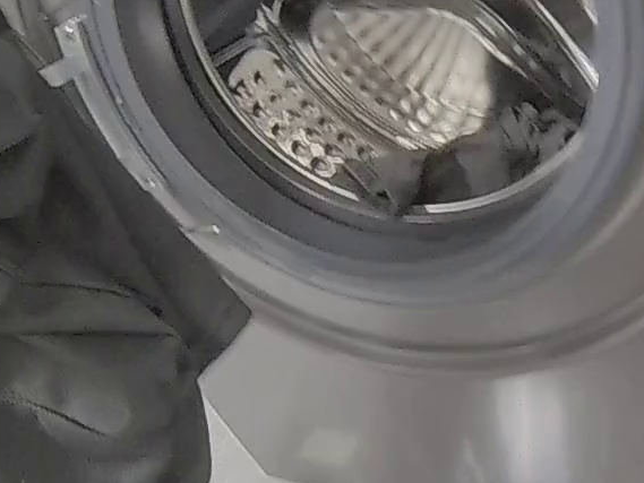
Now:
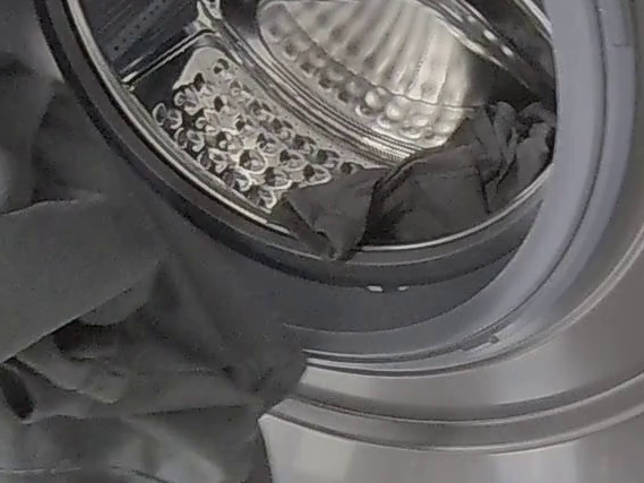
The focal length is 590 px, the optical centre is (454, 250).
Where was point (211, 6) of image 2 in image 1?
[269, 12]
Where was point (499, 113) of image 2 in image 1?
[524, 113]
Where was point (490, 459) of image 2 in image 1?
[514, 391]
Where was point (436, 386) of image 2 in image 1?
[474, 318]
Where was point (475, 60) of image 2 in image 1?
[502, 73]
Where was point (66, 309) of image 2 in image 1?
moved
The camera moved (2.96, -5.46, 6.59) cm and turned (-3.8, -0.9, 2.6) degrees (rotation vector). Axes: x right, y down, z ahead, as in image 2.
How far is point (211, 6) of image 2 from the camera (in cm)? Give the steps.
Match in image 1: (269, 12)
Lens distortion: too large to triangulate
Depth by eye ~ 52.9 cm
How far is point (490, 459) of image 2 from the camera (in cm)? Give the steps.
Match in image 1: (514, 391)
Lens distortion: too large to triangulate
Depth by eye ~ 33.3 cm
